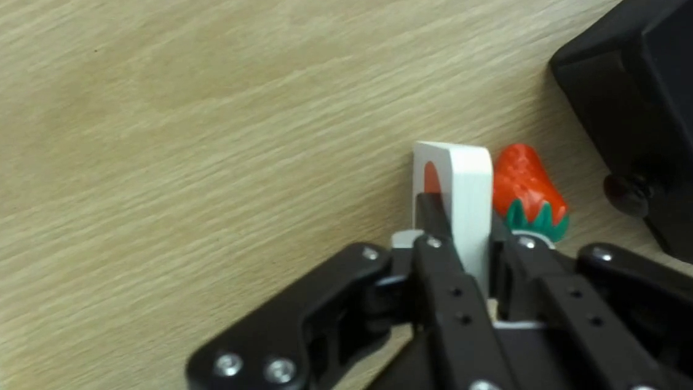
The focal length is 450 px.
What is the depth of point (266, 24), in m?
0.21
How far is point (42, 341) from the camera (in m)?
0.22
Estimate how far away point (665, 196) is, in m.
0.21
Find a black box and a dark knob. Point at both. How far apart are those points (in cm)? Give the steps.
Black box: at (685, 44), depth ≈ 23.9 cm
Dark knob: at (628, 189), depth ≈ 20.6 cm
Offset in the image plane ≈ 8.9 cm
Depth offset = 23.9 - 20.6 = 3.3 cm
Total distance = √(offset in the image plane² + depth offset²) = √(8.9² + 3.3²) = 9.5 cm
